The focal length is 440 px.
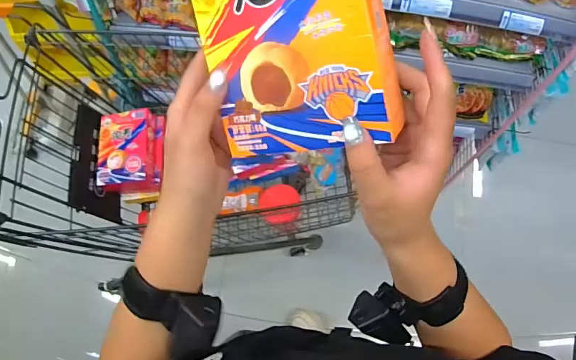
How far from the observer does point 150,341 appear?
33.4 cm

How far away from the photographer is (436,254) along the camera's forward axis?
31.3cm

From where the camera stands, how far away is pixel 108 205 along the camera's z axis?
2.953ft

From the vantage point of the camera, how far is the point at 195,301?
327 millimetres

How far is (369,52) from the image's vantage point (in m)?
0.235

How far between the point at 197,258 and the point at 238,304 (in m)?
1.178

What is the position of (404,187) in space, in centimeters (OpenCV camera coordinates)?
(7.1, 0.6, 26.4)

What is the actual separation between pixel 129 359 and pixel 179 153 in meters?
0.185

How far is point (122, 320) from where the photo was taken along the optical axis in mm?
338

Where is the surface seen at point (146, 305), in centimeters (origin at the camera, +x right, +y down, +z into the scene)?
(-11.2, 10.3, 33.2)

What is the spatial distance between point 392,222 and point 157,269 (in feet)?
0.587

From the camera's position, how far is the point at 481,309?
36.1 cm

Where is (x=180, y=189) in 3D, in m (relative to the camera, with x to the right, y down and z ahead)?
(-0.074, 0.007, 0.302)

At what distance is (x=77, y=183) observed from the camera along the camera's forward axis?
2.693ft

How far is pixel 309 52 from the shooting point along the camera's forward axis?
0.819 ft
